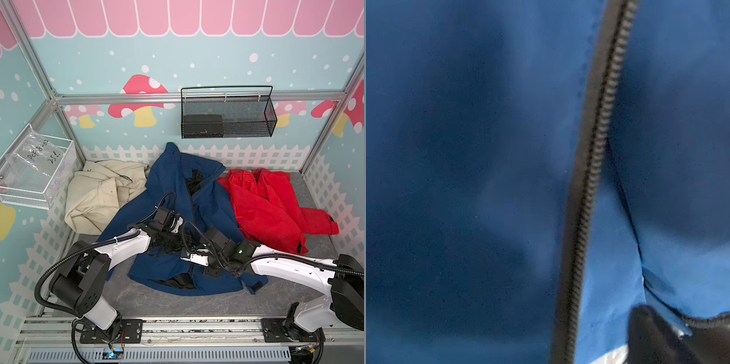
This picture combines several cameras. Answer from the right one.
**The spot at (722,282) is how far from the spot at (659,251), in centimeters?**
Approximately 5.2 centimeters

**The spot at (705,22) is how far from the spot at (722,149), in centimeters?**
Approximately 7.0 centimeters

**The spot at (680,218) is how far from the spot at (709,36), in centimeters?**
Approximately 10.7 centimeters

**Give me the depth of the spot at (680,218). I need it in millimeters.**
Approximately 244 millimeters

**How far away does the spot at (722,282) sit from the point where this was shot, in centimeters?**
Approximately 29.1 centimeters

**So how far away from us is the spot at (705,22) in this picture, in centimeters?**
Approximately 16.4 centimeters

